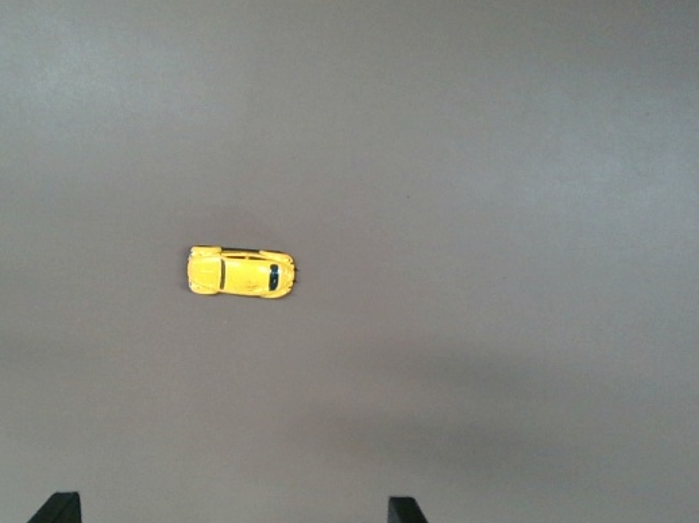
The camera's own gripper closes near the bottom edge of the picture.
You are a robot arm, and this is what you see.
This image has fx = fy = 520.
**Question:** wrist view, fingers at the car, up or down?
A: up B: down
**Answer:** A

